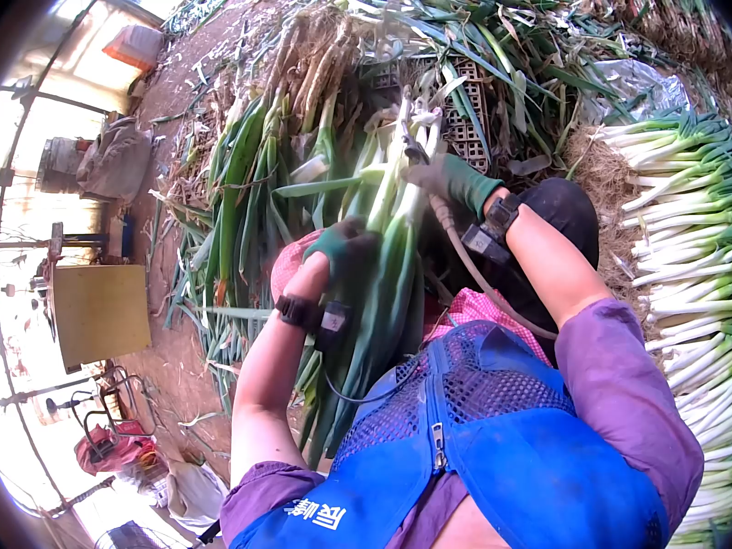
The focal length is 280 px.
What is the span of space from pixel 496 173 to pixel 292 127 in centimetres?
61.0

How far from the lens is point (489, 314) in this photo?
0.432m

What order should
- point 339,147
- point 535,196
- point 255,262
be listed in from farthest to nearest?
point 255,262
point 339,147
point 535,196

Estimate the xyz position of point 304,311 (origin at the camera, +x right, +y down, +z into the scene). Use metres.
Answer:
(-0.080, 0.048, 0.356)

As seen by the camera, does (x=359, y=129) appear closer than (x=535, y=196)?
No

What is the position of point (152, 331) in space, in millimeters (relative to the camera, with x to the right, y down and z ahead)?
(-1395, 353, 1411)

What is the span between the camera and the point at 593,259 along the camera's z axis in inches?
13.17

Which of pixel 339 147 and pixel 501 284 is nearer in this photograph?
pixel 501 284

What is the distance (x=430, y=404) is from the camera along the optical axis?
9.18 inches

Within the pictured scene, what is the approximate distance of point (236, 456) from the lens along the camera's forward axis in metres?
0.237

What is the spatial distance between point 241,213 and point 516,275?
57.4cm

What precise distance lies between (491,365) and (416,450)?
0.121m

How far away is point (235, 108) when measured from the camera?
1.734 feet

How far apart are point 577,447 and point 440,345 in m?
0.261

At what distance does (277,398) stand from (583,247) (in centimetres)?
48.4

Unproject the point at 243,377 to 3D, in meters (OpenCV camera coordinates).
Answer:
(-0.159, 0.130, 0.321)

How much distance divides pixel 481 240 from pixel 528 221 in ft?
0.237

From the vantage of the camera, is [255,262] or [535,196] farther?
[255,262]

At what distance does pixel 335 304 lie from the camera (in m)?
0.366

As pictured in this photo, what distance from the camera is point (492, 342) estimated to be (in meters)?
0.288

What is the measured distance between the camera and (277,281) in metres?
0.479

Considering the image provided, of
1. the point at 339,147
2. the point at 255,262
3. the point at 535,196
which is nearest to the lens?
the point at 535,196

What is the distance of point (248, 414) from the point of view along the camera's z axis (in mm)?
288
